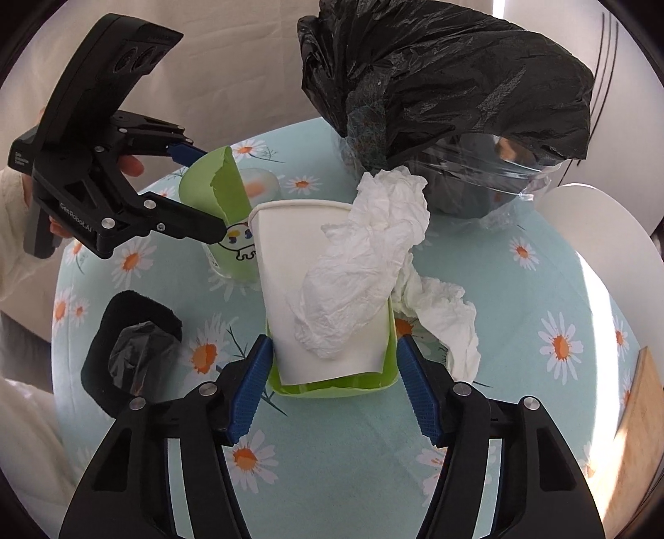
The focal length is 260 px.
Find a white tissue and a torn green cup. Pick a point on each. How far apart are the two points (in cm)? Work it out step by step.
White tissue: at (351, 281), depth: about 9.6 cm
Torn green cup: at (213, 188), depth: about 12.8 cm
Offset across the image: about 9.1 cm
Depth offset = 12.8 - 9.6 = 3.2 cm
Distance = sqrt(offset across the image^2 + depth offset^2) = sqrt(9.1^2 + 3.2^2) = 9.6 cm
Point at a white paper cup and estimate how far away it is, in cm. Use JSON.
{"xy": [289, 236], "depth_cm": 12.0}
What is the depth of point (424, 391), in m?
0.078
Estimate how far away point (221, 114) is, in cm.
43.7
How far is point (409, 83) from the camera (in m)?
0.099
